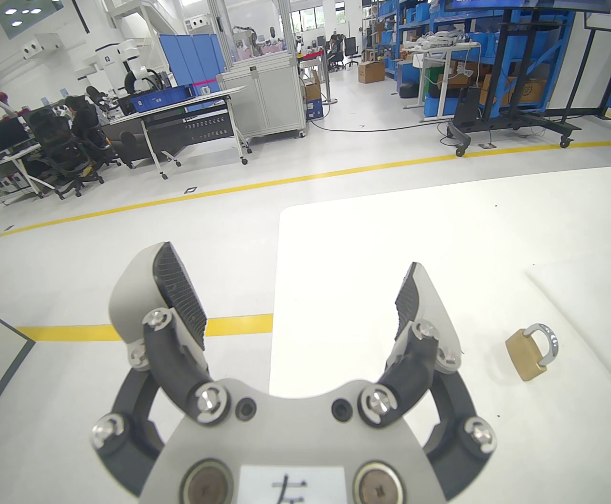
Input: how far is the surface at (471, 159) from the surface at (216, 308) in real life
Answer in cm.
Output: Best guess: 236.0 cm.
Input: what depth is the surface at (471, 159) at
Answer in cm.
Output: It's 191.3 cm away.
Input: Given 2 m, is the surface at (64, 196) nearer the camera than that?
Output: No.
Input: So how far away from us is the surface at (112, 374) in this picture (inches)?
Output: 44.8 in or so.
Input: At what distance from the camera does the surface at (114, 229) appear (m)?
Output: Around 2.196 m.
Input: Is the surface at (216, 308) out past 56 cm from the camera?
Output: Yes.
